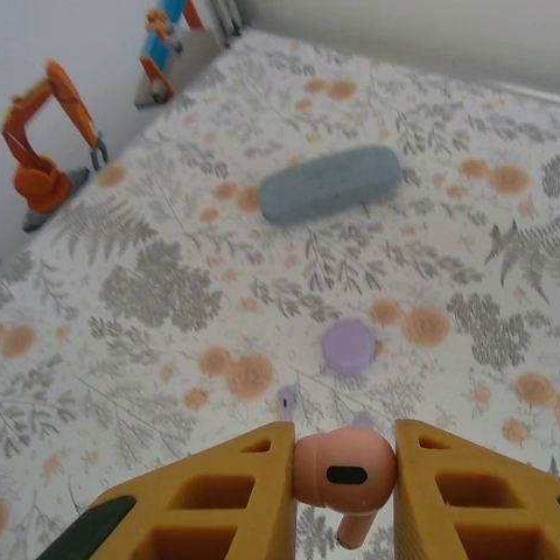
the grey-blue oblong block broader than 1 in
yes
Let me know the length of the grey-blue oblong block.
Lengthwise, the grey-blue oblong block comes in at around 6.3 in.
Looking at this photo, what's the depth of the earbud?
Seen from the camera, the earbud lies at a depth of 3.3 in.
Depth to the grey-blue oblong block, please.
The depth of the grey-blue oblong block is 19.4 in.
